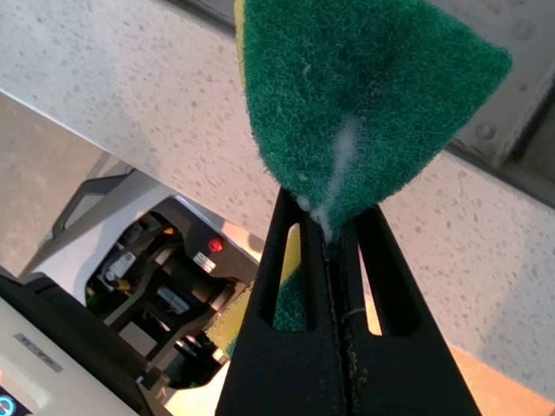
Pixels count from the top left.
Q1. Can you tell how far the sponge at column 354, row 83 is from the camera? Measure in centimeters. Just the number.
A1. 10.0

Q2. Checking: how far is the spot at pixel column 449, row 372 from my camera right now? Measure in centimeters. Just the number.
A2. 7.6

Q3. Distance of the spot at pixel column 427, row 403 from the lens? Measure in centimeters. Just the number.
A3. 7.1

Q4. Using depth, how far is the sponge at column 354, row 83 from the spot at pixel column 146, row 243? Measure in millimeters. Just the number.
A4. 1005

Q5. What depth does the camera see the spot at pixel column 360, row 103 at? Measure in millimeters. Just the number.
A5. 101

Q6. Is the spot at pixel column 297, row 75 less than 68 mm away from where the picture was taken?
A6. No.

